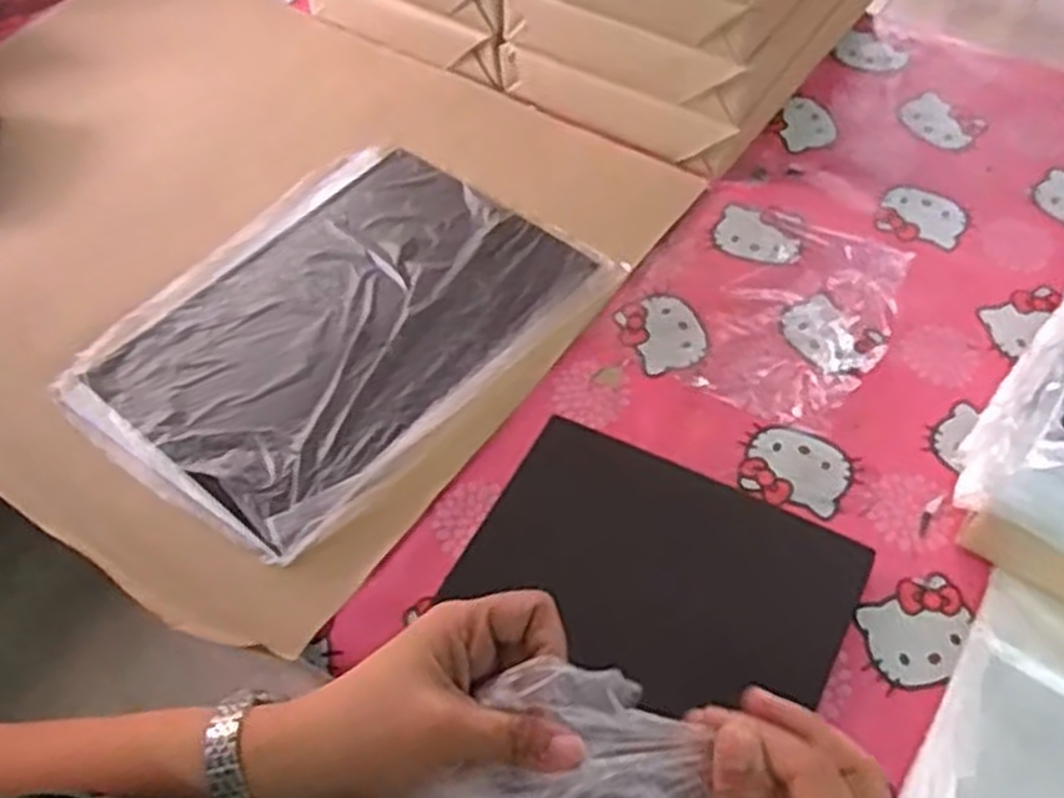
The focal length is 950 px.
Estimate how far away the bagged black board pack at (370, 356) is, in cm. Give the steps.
Edges: (145, 486), (485, 194)
Physical span ≈ 38.5 cm
Span in the image = √((485 - 145)² + (486 - 194)²) = 448 px
Depth = focal length · physical span / span in the image = 950 · 38.5 / 448 = 81.6 cm
